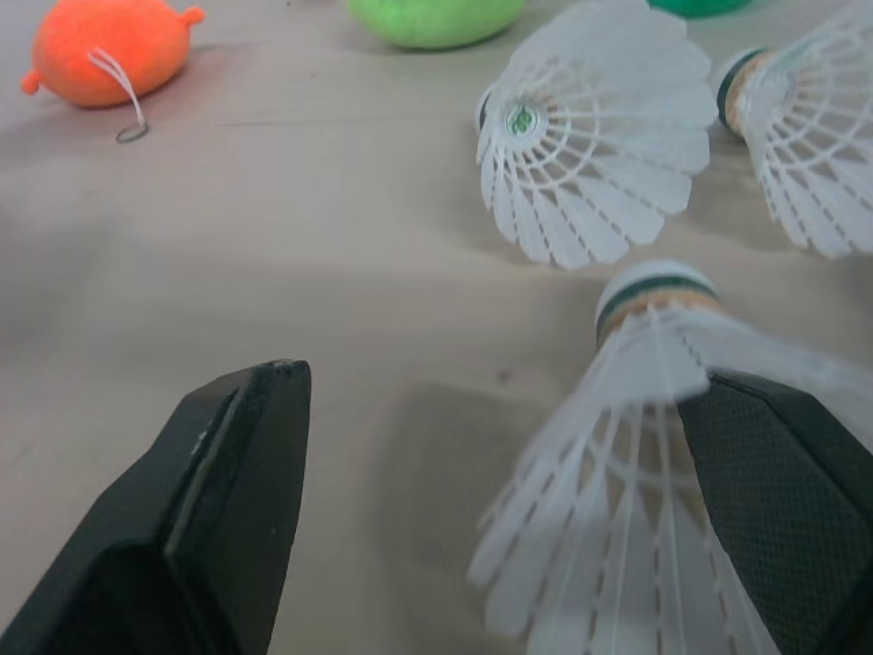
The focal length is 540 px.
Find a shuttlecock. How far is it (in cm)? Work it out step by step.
Location: (598, 112)
Endpoints: (477, 148), (715, 117)
Span in pixels = sqrt((715 - 477)**2 + (148 - 117)**2) = 240 px
True span ~ 7.0 cm
Distance from the camera = focal length * true span / span in pixels = 540 * 7.0 / 240 = 15.8 cm
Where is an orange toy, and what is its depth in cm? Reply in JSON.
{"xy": [98, 47], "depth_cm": 28.7}
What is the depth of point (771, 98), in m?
0.157
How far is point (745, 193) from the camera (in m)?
0.157
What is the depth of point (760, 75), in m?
0.161
